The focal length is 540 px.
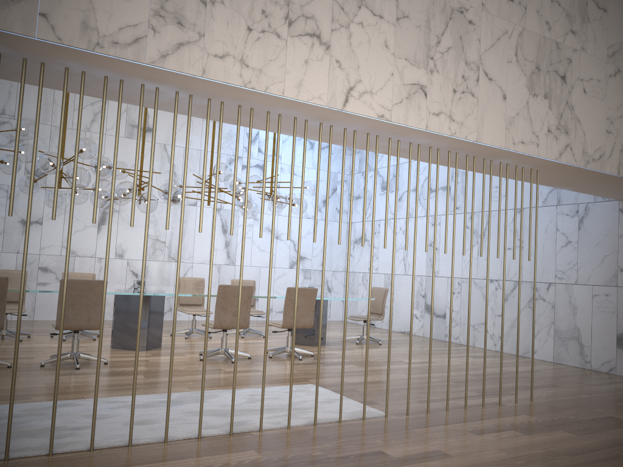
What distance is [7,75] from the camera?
3.82m

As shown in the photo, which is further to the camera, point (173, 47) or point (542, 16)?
point (542, 16)

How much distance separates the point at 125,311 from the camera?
7501mm

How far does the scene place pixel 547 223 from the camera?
28.9 ft

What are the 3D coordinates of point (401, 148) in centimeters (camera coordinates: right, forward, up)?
(90, 538, 85)

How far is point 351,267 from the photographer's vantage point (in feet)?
44.4

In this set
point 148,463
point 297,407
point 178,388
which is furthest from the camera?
point 178,388

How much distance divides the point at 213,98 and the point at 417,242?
808cm

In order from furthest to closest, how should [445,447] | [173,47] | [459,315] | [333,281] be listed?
[333,281] → [459,315] → [445,447] → [173,47]

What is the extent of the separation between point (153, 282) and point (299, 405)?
7.27 m

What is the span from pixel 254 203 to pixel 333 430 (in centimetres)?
465

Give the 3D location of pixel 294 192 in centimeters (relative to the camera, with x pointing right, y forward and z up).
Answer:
(-29, 933, 71)

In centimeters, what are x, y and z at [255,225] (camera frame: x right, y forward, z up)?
(-131, 1255, 18)

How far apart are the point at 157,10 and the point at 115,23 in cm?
29

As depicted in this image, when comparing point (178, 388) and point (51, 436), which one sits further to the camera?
point (178, 388)

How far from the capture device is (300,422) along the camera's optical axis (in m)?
4.35

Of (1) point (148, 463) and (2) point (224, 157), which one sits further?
(2) point (224, 157)

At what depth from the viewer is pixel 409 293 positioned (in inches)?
456

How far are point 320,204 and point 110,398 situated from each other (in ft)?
30.3

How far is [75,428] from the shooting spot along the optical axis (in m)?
3.83

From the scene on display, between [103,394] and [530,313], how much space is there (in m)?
6.83

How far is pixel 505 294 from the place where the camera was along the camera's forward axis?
9.41 m

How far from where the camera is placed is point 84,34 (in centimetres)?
327
